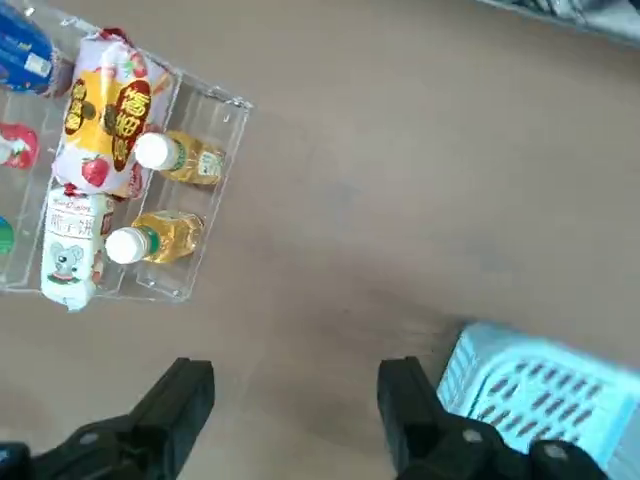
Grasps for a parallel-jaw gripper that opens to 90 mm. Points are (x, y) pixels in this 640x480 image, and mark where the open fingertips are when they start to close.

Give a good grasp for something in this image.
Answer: [[158, 182], [177, 125]]

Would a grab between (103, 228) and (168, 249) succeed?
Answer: Yes

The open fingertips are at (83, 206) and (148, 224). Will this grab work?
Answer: No

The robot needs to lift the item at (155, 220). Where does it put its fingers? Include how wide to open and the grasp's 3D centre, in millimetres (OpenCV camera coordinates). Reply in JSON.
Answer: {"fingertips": [[131, 217], [144, 268]], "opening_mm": 62, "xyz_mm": [-221, -1, 459]}

